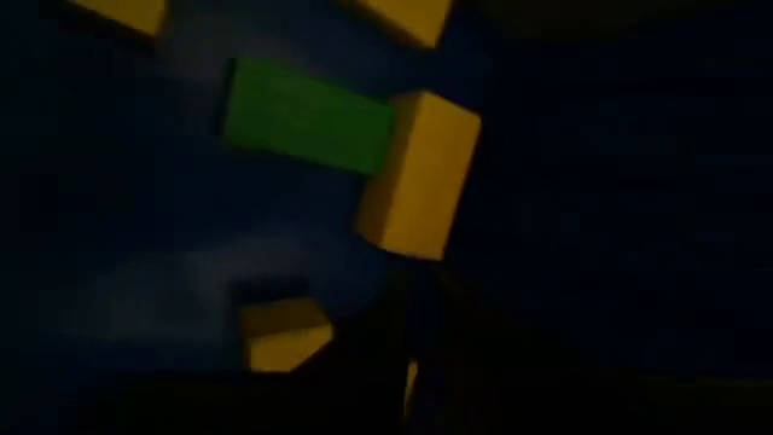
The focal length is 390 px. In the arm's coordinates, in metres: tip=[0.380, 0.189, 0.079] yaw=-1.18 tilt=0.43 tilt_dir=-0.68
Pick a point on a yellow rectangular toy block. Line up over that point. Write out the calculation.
Yellow rectangular toy block: at (412, 193)
Spot straight below the gripper: (361, 248)
Offset right in the picture ≈ 0.012 m
Offset up in the picture ≈ 0.024 m
Picture right, in the arm's axes = (cos(yaw), sin(yaw)) = (cos(-1.18), sin(-1.18)) = (0.381, -0.925)
Picture up, in the arm's axes = (-sin(yaw), cos(yaw)) = (0.925, 0.381)
Move = offset right · picture right + offset up · picture up = 0.012 · (0.381, -0.925) + 0.024 · (0.925, 0.381) = (0.027, -0.002) m
Goal = tip + move = (0.380, 0.189) + (0.027, -0.002) = (0.407, 0.187) m
Length of the move = √(0.027² + (-0.002)²) = 0.027 m
Already lined up (within 0.02 m)? 0.027 ≥ 0.02, so no
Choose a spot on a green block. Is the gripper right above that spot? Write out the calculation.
Green block: at (298, 119)
Spot straight below the gripper: (361, 248)
Offset right in the picture ≈ -0.027 m
Offset up in the picture ≈ 0.049 m
Picture right, in the arm's axes = (cos(yaw), sin(yaw)) = (cos(-1.18), sin(-1.18)) = (0.381, -0.925)
Picture up, in the arm's axes = (-sin(yaw), cos(yaw)) = (0.925, 0.381)
Move = offset right · picture right + offset up · picture up = -0.027 · (0.381, -0.925) + 0.049 · (0.925, 0.381) = (0.035, 0.044) m
Goal = tip + move = (0.380, 0.189) + (0.035, 0.044) = (0.415, 0.233) m
Length of the move = √(0.035² + 0.044²) = 0.056 m
Lined up (within 0.02 m)? 0.056 ≥ 0.02, so no
